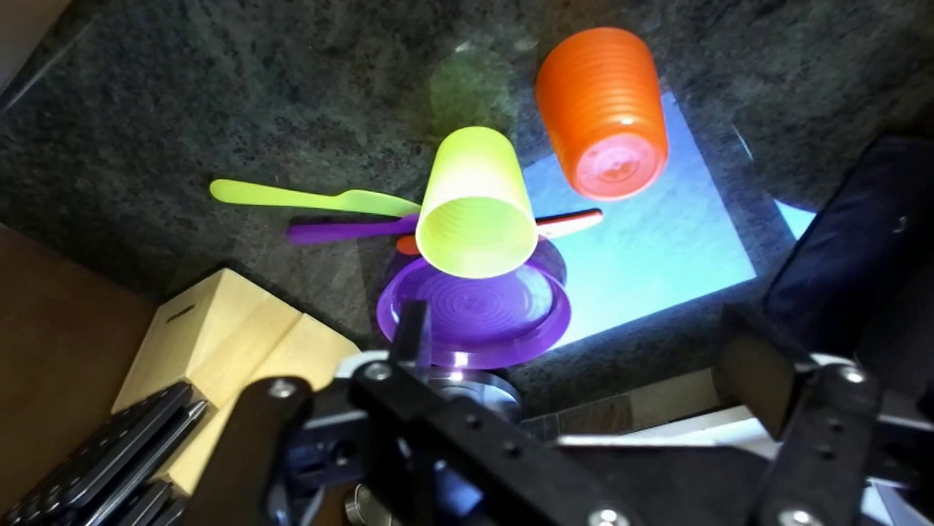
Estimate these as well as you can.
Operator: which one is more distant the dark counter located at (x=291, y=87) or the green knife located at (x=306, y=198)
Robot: green knife
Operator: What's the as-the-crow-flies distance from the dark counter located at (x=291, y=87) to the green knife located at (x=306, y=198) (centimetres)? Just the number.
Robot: 9.5
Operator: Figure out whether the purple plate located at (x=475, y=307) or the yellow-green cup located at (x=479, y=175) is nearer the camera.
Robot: yellow-green cup
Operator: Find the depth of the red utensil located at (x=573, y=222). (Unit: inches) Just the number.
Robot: 17.3
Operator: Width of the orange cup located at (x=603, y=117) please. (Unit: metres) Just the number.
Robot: 0.066
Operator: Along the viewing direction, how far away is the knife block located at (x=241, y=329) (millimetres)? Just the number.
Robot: 465
